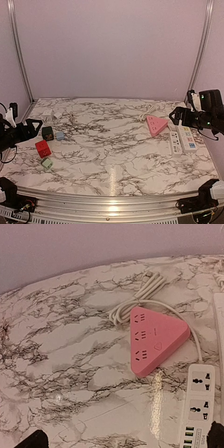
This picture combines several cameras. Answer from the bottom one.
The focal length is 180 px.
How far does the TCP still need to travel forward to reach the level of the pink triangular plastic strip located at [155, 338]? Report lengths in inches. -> Around 9.9 inches to go.
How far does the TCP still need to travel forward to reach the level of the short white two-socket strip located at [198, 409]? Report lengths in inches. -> Around 5.5 inches to go.
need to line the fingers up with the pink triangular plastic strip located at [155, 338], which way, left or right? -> Hmm, right.
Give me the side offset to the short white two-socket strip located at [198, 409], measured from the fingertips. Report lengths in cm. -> 12.2 centimetres right, roughly.
